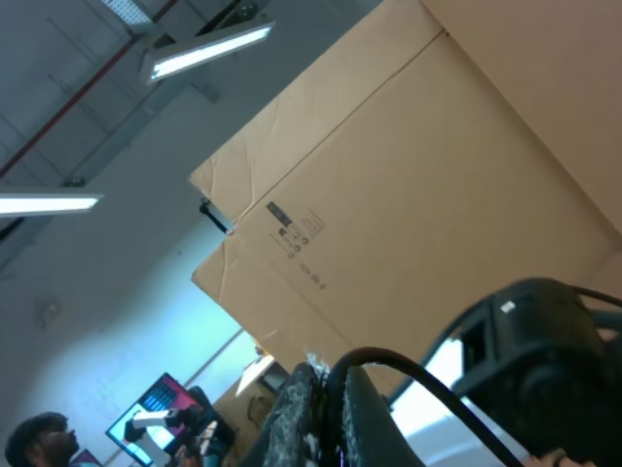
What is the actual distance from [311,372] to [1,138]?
3.686 m

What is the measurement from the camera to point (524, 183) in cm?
93.9

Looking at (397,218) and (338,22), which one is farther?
(338,22)

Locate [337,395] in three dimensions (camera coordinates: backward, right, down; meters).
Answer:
(-0.081, 0.005, 0.031)

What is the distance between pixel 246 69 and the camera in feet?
11.941

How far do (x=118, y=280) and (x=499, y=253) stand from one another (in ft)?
11.808

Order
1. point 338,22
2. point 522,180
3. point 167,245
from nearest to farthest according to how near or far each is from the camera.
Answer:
point 522,180, point 338,22, point 167,245

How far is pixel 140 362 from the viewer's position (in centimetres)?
385.4

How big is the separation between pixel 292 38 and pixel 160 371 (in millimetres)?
3140

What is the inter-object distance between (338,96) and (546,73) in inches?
17.32

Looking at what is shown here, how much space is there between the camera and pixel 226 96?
3.668m

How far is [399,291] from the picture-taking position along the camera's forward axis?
96.7 centimetres

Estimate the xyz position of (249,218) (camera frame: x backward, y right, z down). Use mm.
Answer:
(-977, -139, -34)

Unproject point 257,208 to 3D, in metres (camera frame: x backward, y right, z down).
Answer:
(-0.975, -0.121, -0.058)

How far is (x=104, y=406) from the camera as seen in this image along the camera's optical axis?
389.3 cm

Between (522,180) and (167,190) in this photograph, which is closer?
(522,180)

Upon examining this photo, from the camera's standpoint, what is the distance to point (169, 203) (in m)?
3.757

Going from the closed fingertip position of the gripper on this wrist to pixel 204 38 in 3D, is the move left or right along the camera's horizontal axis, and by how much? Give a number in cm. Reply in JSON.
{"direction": "left", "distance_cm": 70.6}

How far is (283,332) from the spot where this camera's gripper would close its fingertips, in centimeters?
91.6

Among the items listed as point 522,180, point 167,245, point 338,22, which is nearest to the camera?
point 522,180

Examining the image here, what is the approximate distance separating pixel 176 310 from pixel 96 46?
2.165 m

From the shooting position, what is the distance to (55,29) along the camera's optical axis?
8.869ft

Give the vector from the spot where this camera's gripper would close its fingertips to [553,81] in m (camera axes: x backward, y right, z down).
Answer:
(-0.572, 0.398, -0.288)

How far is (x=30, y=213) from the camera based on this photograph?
3026 millimetres

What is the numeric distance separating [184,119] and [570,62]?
3.506 m

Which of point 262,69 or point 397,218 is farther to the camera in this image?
point 262,69

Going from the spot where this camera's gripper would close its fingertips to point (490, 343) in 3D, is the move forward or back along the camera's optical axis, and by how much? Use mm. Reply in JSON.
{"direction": "forward", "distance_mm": 119}
